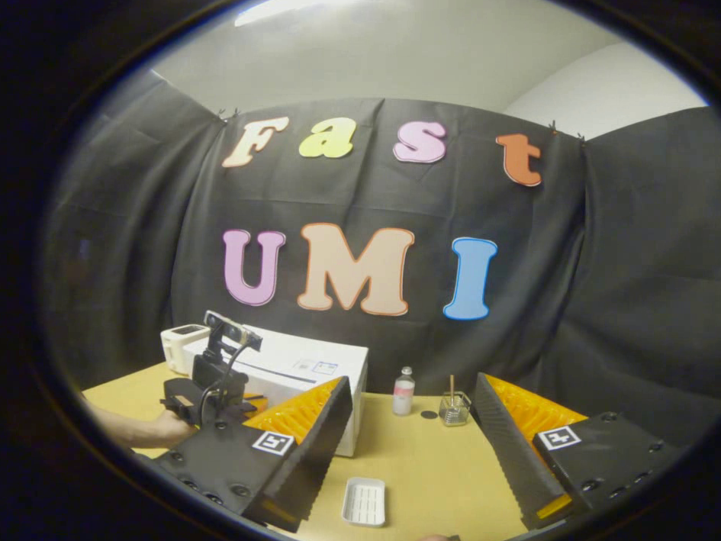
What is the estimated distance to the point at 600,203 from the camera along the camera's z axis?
552 millimetres

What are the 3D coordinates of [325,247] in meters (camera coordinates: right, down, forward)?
(-0.122, -0.088, 0.830)

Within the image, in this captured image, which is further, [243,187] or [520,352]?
[243,187]

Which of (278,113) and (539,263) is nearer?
(539,263)

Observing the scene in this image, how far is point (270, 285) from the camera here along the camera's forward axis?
847 mm

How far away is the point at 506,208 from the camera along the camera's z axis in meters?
0.749

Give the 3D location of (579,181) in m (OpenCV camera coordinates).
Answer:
(0.864, -0.441, 0.634)

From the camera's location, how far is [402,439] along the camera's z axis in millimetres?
529

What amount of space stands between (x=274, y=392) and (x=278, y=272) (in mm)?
501

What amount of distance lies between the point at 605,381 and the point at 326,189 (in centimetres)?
124.9

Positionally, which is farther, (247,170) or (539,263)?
(247,170)

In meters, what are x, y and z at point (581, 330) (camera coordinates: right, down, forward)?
(0.775, 0.249, 0.580)

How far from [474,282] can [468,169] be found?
0.477m

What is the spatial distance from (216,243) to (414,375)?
3.187 ft

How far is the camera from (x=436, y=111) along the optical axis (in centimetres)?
79.9

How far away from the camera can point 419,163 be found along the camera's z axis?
2.658 feet

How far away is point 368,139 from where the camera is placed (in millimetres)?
825

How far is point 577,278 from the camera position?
64.9 centimetres

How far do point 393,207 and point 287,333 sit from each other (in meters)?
0.630

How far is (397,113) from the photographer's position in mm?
823

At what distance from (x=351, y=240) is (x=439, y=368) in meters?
0.601
